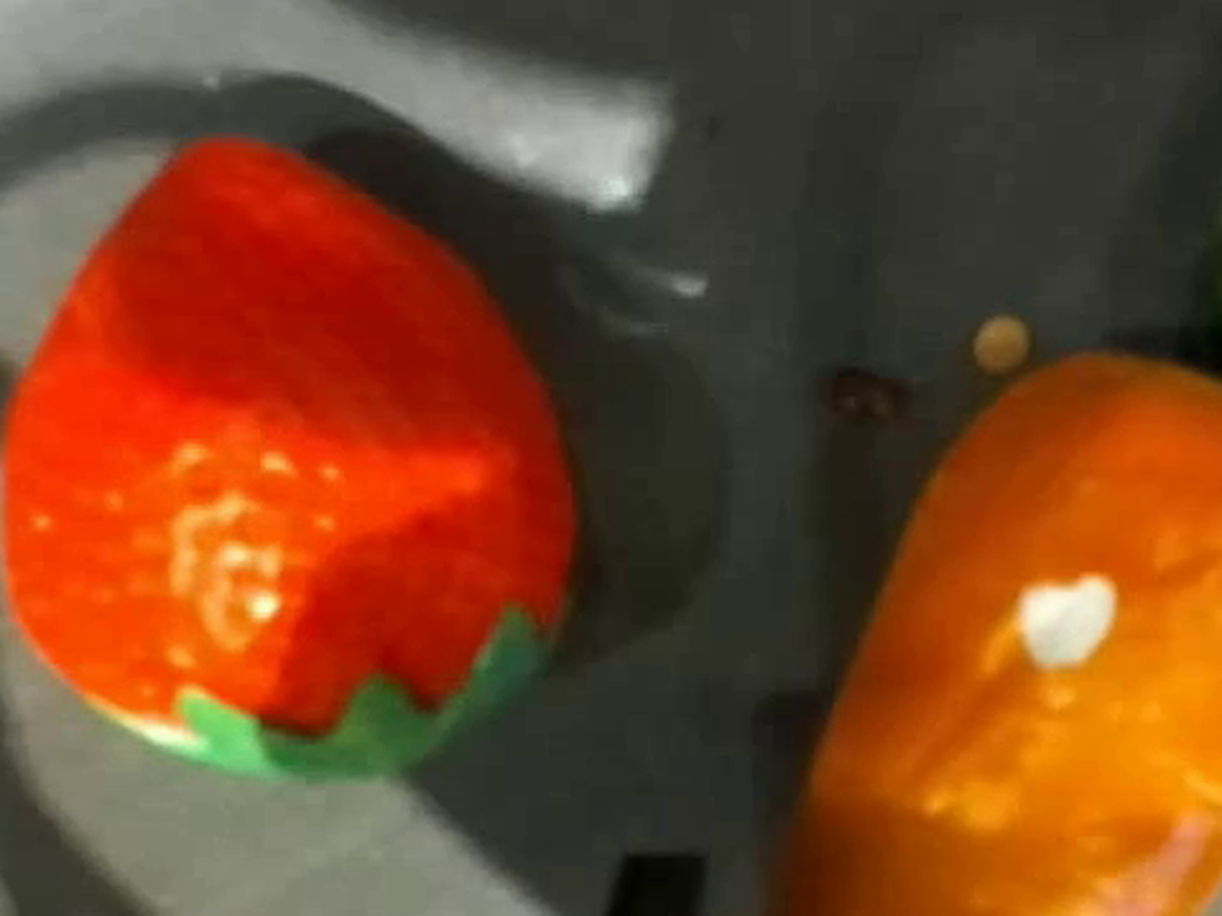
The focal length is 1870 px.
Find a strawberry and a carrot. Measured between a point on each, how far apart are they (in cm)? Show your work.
Strawberry: pixel (289, 509), depth ≈ 13.6 cm
Carrot: pixel (1105, 692), depth ≈ 14.4 cm
Gap in the image plane ≈ 6.2 cm
Depth gap = 14.4 − 13.6 = 0.8 cm
Distance = √(gap in the image plane² + depth gap²) = √(6.2² + 0.8²) = 6.3 cm
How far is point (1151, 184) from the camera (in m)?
0.170
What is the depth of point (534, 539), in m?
0.150
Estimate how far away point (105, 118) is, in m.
0.165
